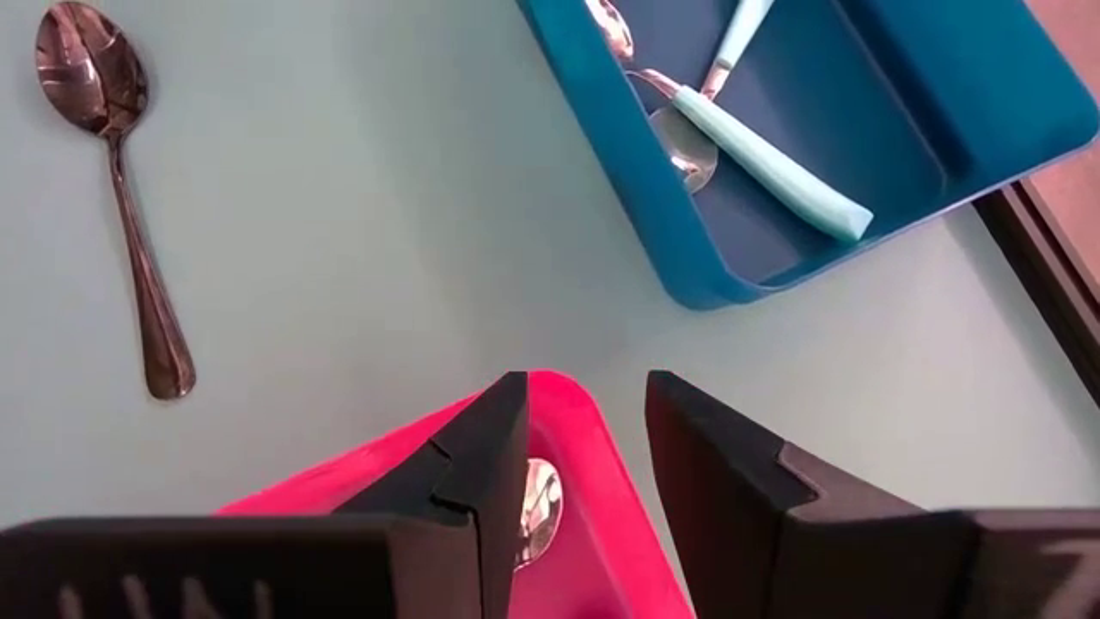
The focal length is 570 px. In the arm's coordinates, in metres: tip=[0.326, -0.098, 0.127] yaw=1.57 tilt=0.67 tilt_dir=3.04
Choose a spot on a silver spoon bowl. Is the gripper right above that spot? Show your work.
Silver spoon bowl: pixel (540, 499)
Where the gripper would land: (547, 454)
Offset right in the image ≈ -0.003 m
Offset up in the image ≈ -0.018 m
Image right, in the arm's axes = (cos(yaw), sin(yaw)) = (cos(1.57), sin(1.57)) = (0.001, 1.000)
Image up, in the arm's axes = (-sin(yaw), cos(yaw)) = (-1.000, 0.001)
Move = offset right * image right + offset up * image up = -0.003 * (0.001, 1.000) + (-0.018) * (-1.000, 0.001) = (0.018, -0.003) m
Goal = tip + move = (0.326, -0.098) + (0.018, -0.003) = (0.344, -0.101) m
Distance to move = sqrt(0.018^2 + (-0.003)^2) = 0.018 m
Lined up (within 0.02 m)? 0.018 < 0.02, so yes
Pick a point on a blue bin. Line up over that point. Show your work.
Blue bin: pixel (963, 155)
Where the gripper would land: (547, 454)
Offset right in the image ≈ 0.211 m
Offset up in the image ≈ 0.147 m
Image right, in the arm's axes = (cos(yaw), sin(yaw)) = (cos(1.57), sin(1.57)) = (0.001, 1.000)
Image up, in the arm's axes = (-sin(yaw), cos(yaw)) = (-1.000, 0.001)
Move = offset right * image right + offset up * image up = 0.211 * (0.001, 1.000) + 0.147 * (-1.000, 0.001) = (-0.147, 0.211) m
Goal = tip + move = (0.326, -0.098) + (-0.147, 0.211) = (0.179, 0.113) m
Distance to move = sqrt((-0.147)^2 + 0.211^2) = 0.257 m
Already lined up (within 0.02 m)? 0.257 >= 0.02, so no
